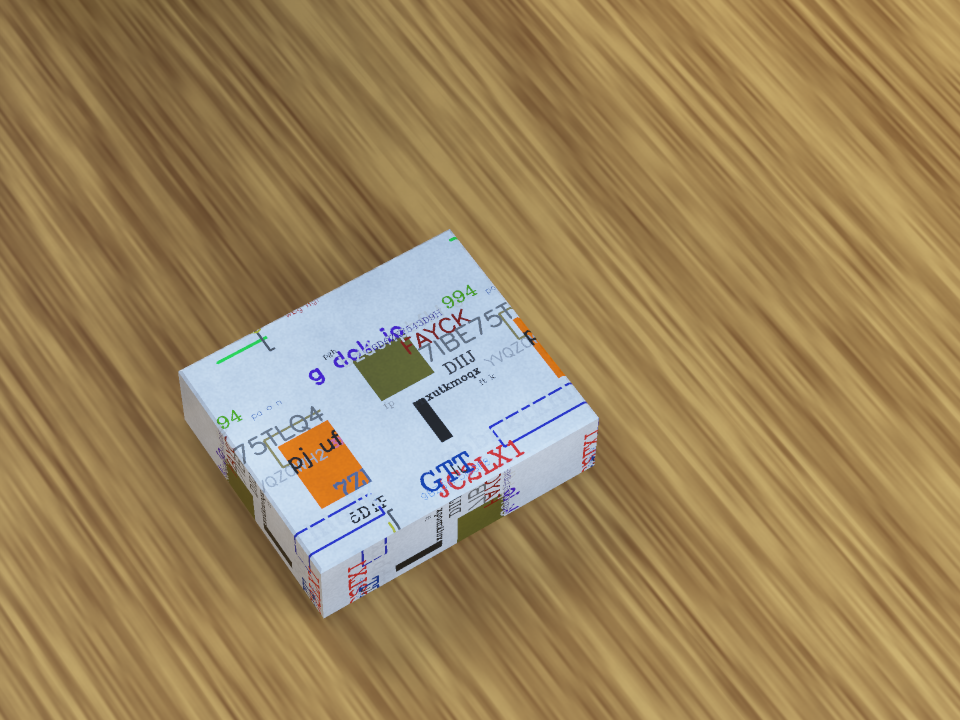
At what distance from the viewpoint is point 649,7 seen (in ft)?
2.797

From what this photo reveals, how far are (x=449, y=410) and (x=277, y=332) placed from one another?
0.052 meters

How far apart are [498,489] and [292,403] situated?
0.059 metres

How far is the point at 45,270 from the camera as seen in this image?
798mm

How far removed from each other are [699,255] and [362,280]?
0.334 ft

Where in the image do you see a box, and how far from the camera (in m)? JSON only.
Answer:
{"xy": [388, 420], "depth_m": 0.742}

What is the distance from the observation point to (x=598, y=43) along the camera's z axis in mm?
845

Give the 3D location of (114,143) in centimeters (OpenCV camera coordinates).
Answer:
(-10.6, -6.3, 82.2)

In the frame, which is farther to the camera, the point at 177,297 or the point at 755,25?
the point at 755,25

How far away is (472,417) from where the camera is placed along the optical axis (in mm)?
743

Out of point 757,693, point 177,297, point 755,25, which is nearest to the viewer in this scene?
point 757,693

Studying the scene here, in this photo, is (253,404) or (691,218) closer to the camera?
(253,404)

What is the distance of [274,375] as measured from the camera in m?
0.749

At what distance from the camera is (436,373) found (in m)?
0.750

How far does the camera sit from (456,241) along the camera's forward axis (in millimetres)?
773

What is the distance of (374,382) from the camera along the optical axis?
2.455ft

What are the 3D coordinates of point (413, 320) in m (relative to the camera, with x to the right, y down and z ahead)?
(-0.018, -0.011, 0.759)

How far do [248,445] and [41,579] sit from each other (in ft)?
0.216
